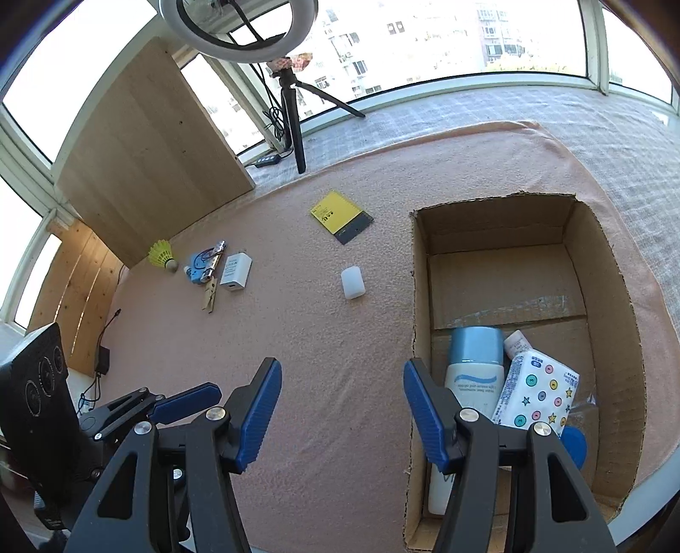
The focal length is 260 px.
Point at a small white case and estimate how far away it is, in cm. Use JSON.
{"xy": [352, 283], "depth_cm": 26.1}
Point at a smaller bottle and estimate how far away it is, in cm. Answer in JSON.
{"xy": [517, 342], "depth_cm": 16.4}
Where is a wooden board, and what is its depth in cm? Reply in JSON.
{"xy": [144, 165], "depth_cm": 38.9}
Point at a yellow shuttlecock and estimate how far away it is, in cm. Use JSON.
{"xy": [162, 255], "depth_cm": 44.9}
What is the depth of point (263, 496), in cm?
20.0
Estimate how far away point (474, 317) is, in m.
0.202
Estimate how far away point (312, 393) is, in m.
0.236
